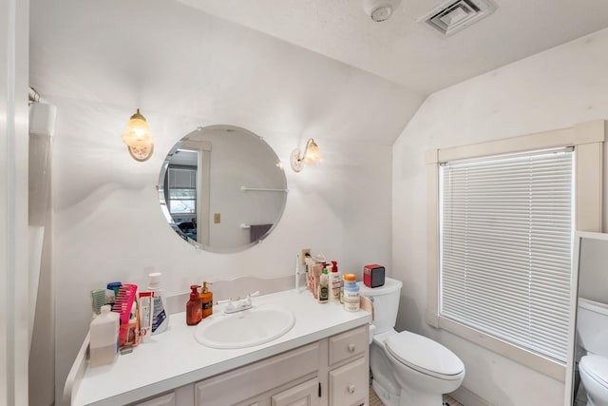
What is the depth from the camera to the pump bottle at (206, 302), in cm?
137.5
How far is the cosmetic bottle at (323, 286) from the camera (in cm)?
159.1
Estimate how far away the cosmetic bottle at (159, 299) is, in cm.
120.8
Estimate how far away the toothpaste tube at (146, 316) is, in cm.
115.6
